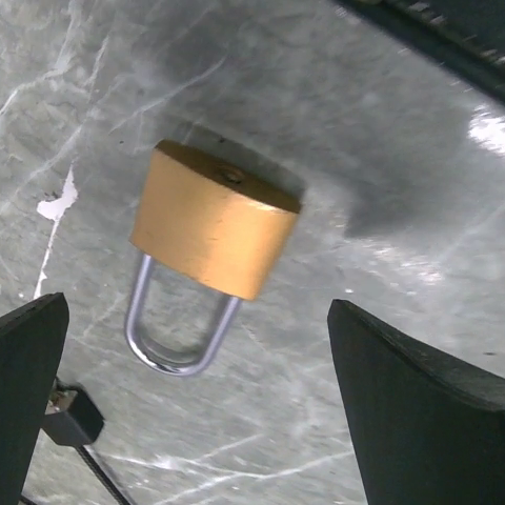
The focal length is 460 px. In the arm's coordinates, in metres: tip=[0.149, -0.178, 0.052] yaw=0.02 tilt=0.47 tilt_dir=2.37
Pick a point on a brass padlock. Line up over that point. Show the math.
Brass padlock: pixel (216, 216)
Spot straight below the gripper: (222, 270)
Offset right in the picture ~ -0.004 m
Offset up in the picture ~ 0.021 m
Picture right, in the arm's axes = (cos(yaw), sin(yaw)) = (cos(0.02), sin(0.02)) = (1.000, 0.020)
Picture up, in the arm's axes = (-sin(yaw), cos(yaw)) = (-0.020, 1.000)
Move = offset right * picture right + offset up * picture up = -0.004 * (1.000, 0.020) + 0.021 * (-0.020, 1.000) = (-0.004, 0.021) m
Target = tip + move = (0.149, -0.178) + (-0.004, 0.021) = (0.145, -0.157) m
Length of the move = sqrt((-0.004)**2 + 0.021**2) = 0.021 m
Lined up before moving (within 0.02 m)? 0.021 >= 0.02, so no
